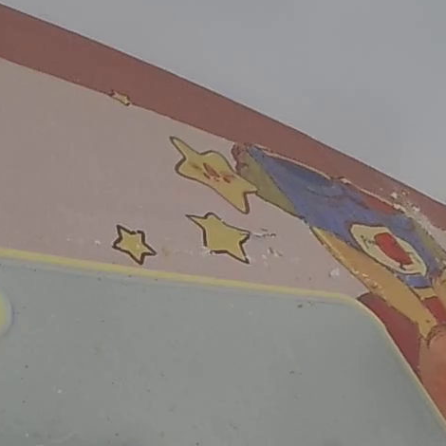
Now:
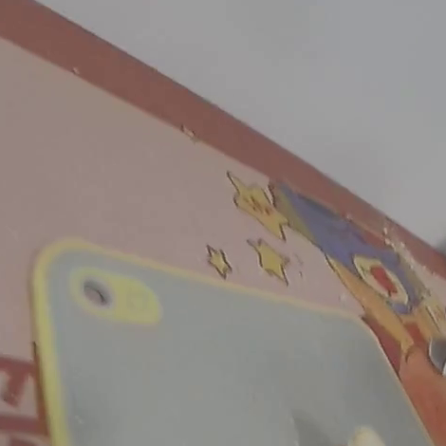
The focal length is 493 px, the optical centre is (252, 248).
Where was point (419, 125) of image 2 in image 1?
[416, 67]
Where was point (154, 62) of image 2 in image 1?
[81, 29]
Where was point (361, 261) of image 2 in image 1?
[361, 230]
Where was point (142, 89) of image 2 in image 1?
[59, 56]
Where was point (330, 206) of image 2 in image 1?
[319, 171]
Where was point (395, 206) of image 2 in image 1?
[403, 167]
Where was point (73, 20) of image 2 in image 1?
out of view
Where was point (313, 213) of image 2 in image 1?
[294, 179]
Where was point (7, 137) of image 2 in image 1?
out of view
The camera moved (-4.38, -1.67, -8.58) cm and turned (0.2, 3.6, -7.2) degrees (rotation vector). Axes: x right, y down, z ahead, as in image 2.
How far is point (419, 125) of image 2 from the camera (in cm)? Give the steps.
Match in image 1: (416, 67)
Lens distortion: too large to triangulate
Depth ≈ 60.1 cm
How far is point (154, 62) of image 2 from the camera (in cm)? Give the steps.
Match in image 1: (81, 29)
Lens distortion: too large to triangulate
Depth ≈ 44.2 cm
